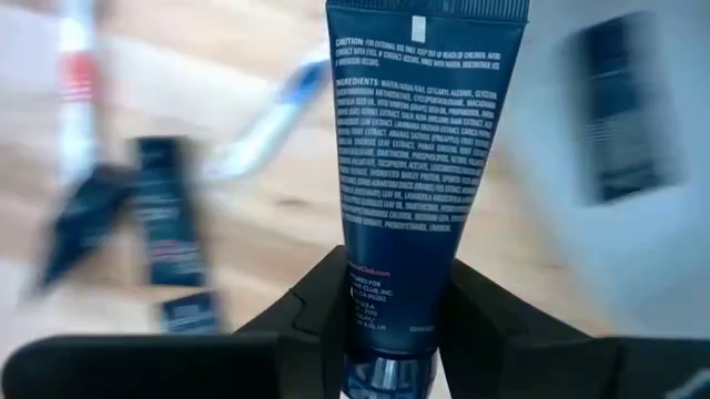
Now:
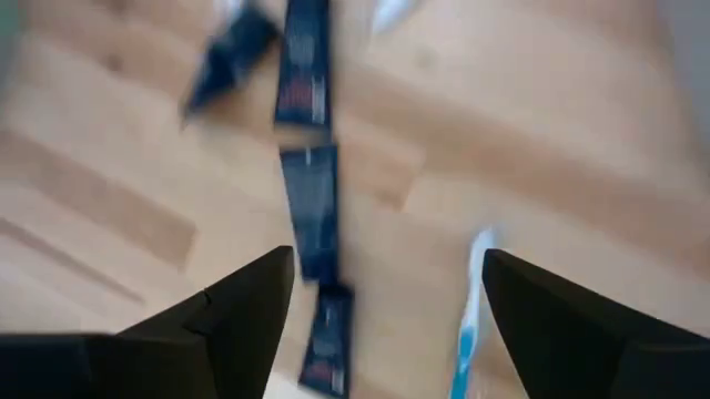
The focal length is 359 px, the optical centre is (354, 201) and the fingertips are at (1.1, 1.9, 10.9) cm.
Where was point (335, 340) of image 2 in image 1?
out of view
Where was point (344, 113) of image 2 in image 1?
[219, 266]
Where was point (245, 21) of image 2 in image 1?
[95, 184]
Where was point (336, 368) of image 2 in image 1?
out of view
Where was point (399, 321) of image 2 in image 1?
out of view
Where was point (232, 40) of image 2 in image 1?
[83, 207]
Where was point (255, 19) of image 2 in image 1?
[105, 180]
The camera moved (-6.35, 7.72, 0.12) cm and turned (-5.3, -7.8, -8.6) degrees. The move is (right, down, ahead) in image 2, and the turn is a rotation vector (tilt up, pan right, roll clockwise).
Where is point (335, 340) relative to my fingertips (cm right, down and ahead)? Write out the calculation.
In image 1: out of view, so can't triangulate
Depth: about 27.6 cm
Right of the camera = (x - centre x) * depth / focal length = (335 - 354) * 27.6 / 359 = -1.5 cm
Down from the camera = (y - centre y) * depth / focal length = (340 - 201) * 27.6 / 359 = 10.7 cm
From the fingertips = (right, down, depth) - fingertips = (-1.5, 10.7, 27.6) - (1.1, 1.9, 10.9) = (-2.6, 8.8, 16.7) cm
Between the fingers? no
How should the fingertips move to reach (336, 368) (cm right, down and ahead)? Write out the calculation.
In image 1: out of view, so can't triangulate
Depth: about 28.4 cm
Right of the camera = (x - centre x) * depth / focal length = (336 - 354) * 28.4 / 359 = -1.4 cm
Down from the camera = (y - centre y) * depth / focal length = (368 - 201) * 28.4 / 359 = 13.2 cm
From the fingertips = (right, down, depth) - fingertips = (-1.4, 13.2, 28.4) - (1.1, 1.9, 10.9) = (-2.5, 11.3, 17.5) cm
Between the fingers? no
